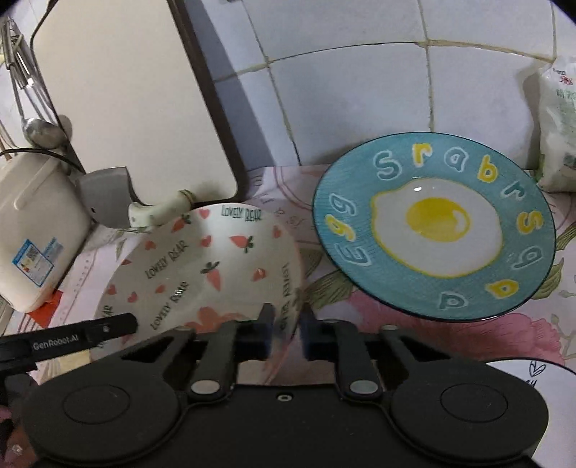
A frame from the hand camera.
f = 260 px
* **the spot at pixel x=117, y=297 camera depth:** 21.8 cm
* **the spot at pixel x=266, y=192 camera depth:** 27.9 cm
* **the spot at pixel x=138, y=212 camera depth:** 31.8 cm
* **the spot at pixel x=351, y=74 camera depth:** 20.4 cm
